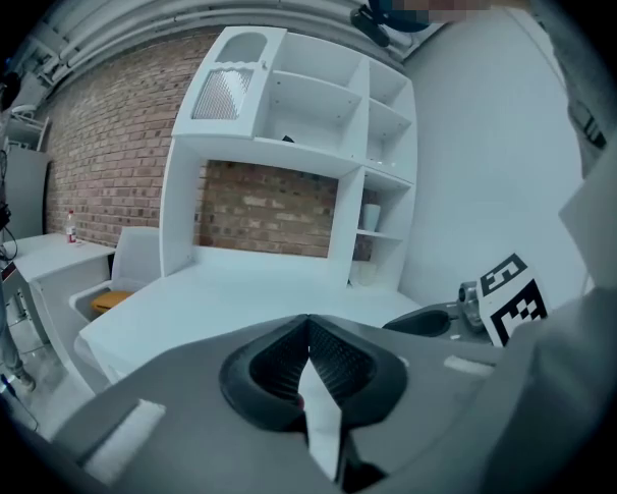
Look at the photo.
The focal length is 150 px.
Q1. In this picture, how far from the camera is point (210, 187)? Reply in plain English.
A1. Estimated at 70.7 cm.

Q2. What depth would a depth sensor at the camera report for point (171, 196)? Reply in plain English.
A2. Somewhere near 44.7 cm.

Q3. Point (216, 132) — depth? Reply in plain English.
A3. Around 39.3 cm.

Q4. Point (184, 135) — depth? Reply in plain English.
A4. 37.5 cm.

